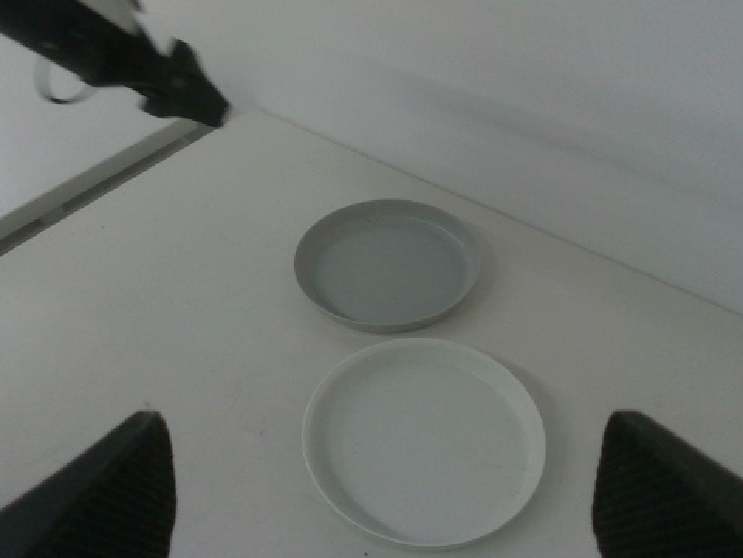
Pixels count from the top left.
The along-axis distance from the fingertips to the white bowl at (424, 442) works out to 37.7 centimeters.
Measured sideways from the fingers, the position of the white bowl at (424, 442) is 5.5 centimeters right.
